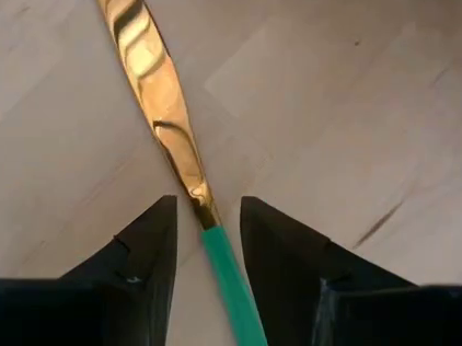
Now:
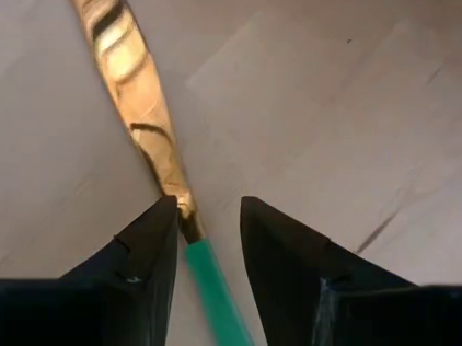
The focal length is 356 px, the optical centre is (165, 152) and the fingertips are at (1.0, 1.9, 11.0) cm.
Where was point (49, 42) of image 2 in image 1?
[81, 48]
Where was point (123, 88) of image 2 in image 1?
[146, 87]
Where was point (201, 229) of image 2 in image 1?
[216, 217]
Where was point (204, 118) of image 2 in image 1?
[220, 115]
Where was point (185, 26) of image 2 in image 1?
[203, 29]
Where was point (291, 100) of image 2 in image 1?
[302, 98]
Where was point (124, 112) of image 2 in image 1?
[146, 109]
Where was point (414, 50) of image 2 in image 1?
[420, 52]
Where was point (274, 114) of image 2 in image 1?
[286, 111]
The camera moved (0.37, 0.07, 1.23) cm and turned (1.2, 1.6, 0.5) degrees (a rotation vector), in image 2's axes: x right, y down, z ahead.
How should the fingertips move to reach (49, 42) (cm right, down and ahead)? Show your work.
In image 1: (81, 48)
Lens distortion: small
Corrected for the turn = (81, 48) rotated by (-1.2, -1.6, -0.5) degrees = (70, 56)
Parallax in x = 70 − 49 = 21 px
Pixels from centre = 70 − 165 = -95 px
Depth = (focal length × move right − pixels from centre × move ahead) / parallax = (356 × 0.37 − (-95) × 1.23) / 21 = (131.72 − (-116.85)) / 21 = 248.57 / 21 = 11.8 cm
Right of the camera = (x − centre x) × depth / focal length = (49 − 165) × 11.8 / 356 = -3.8 cm
Down from the camera = (y − centre y) × depth / focal length = (42 − 152) × 11.8 / 356 = -3.6 cm
From the fingertips = (right, down, depth) − fingertips = (-3.8, -3.6, 11.8) − (1.0, 1.9, 11.0) = (-4.8, -5.5, 0.8) cm
Would the fingertips close on that exact spot? no
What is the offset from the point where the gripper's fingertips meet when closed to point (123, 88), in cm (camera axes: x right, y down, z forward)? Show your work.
In image 1: (146, 87)
Lens distortion: small
Corrected for the turn = (146, 87) rotated by (-1.2, -1.6, -0.5) degrees = (136, 95)
Parallax in x = 136 − 123 = 13 px
Pixels from centre = 136 − 165 = -29 px
Depth = (focal length × move right − pixels from centre × move ahead) / parallax = (356 × 0.37 − (-29) × 1.23) / 13 = (131.72 − (-35.67)) / 13 = 167.39 / 13 = 12.9 cm
Right of the camera = (x − centre x) × depth / focal length = (123 − 165) × 12.9 / 356 = -1.5 cm
Down from the camera = (y − centre y) × depth / focal length = (88 − 152) × 12.9 / 356 = -2.3 cm
From the fingertips = (right, down, depth) − fingertips = (-1.5, -2.3, 12.9) − (1.0, 1.9, 11.0) = (-2.5, -4.2, 1.9) cm
Would the fingertips close on that exact spot? no
